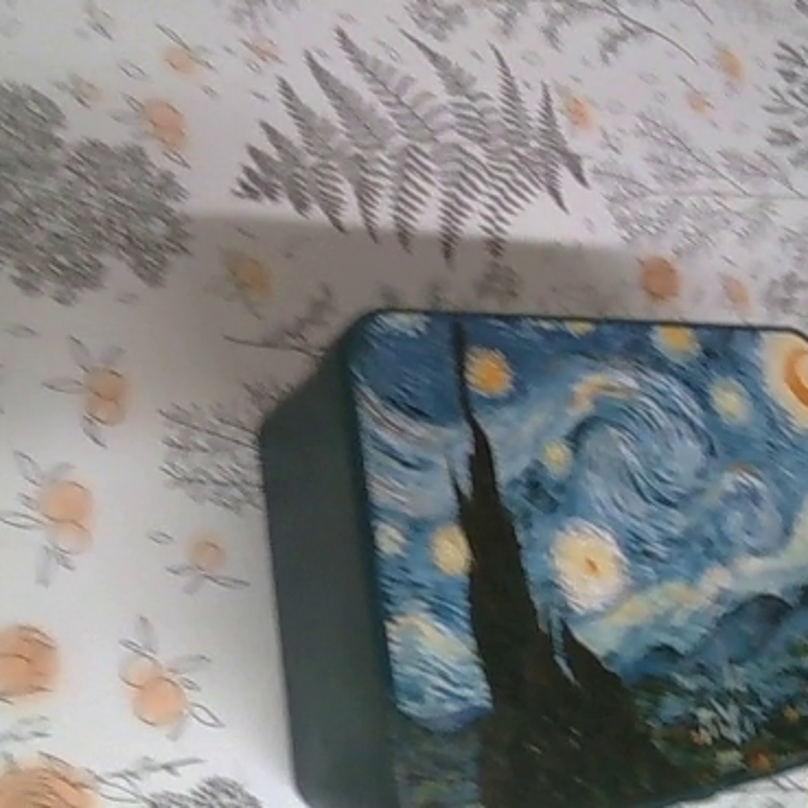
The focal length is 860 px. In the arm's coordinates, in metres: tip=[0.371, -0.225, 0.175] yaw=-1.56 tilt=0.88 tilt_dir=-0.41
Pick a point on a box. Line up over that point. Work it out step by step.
Box: at (594, 576)
Spot straight below the gripper: (127, 745)
Offset right in the image ≈ 0.098 m
Offset up in the image ≈ 0.039 m
Image right, in the arm's axes = (cos(yaw), sin(yaw)) = (cos(-1.56), sin(-1.56)) = (0.011, -1.000)
Image up, in the arm's axes = (-sin(yaw), cos(yaw)) = (1.000, 0.011)
Move = offset right * image right + offset up * image up = 0.098 * (0.011, -1.000) + 0.039 * (1.000, 0.011) = (0.040, -0.098) m
Goal = tip + move = (0.371, -0.225) + (0.040, -0.098) = (0.411, -0.323) m
Length of the move = sqrt(0.040^2 + (-0.098)^2) = 0.106 m
Lined up to begin with (within 0.02 m)? 0.106 >= 0.02, so no
